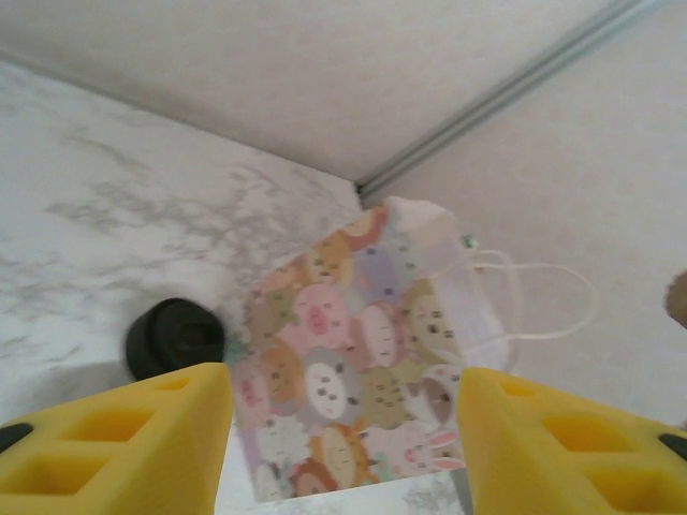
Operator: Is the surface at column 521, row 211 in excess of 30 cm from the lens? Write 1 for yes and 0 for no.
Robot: 1
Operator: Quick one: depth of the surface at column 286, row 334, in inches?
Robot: Maybe 15.8 in.
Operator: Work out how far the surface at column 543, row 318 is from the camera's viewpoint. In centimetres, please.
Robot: I'd estimate 69.5 cm.
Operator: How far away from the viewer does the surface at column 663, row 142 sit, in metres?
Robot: Maybe 0.610 m.
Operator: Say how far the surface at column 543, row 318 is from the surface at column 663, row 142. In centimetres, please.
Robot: Around 31.5 cm.
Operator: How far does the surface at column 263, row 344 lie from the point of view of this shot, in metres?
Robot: Estimated at 0.420 m.
